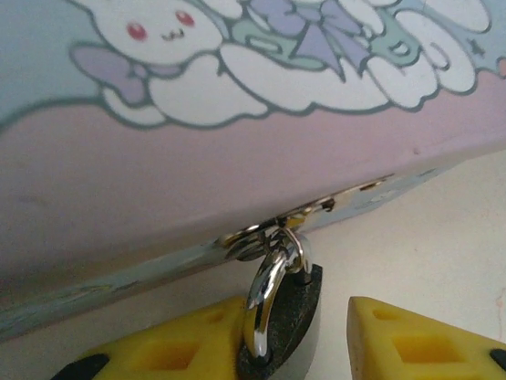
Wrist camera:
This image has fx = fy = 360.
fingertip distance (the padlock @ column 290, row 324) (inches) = 0.7
